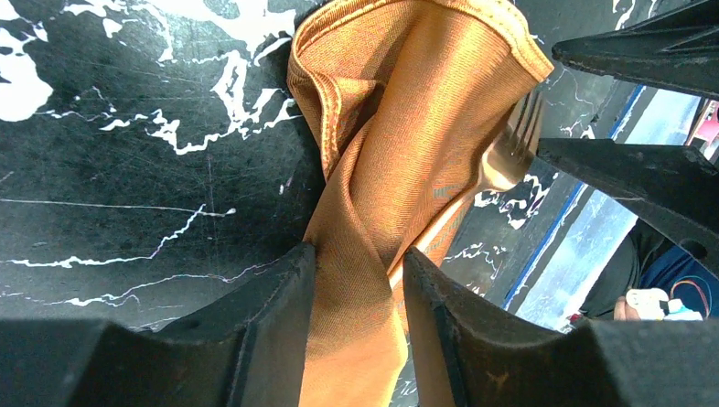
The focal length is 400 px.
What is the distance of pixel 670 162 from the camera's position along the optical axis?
0.181 metres

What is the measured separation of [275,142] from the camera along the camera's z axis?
0.393ft

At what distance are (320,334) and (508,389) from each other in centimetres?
10.8

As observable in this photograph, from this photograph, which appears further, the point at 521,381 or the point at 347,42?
the point at 347,42

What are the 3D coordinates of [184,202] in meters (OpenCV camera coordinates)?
(-0.049, 0.000, 0.110)

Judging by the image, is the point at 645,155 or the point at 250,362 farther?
the point at 645,155

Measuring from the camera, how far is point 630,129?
0.377 m

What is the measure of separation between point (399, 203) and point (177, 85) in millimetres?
73

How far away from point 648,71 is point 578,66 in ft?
0.087

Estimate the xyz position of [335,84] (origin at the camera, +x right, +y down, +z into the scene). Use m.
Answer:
(-0.007, -0.034, 0.112)

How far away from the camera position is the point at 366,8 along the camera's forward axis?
0.110 metres

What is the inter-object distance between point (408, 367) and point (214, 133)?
248 mm

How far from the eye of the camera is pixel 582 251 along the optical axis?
52.0 centimetres

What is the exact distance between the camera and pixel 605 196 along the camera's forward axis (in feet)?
1.468

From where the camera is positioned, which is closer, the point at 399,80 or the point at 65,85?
the point at 65,85

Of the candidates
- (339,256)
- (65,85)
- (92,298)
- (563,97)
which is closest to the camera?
(65,85)

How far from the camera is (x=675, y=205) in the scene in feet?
0.531

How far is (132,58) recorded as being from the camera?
85mm

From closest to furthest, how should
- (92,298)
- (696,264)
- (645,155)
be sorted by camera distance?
(92,298) < (645,155) < (696,264)

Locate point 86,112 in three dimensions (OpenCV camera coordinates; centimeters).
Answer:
(-5.8, -1.9, 8.4)

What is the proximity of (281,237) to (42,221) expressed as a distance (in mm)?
68

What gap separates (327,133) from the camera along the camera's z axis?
0.389 feet

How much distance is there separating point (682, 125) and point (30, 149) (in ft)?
2.386
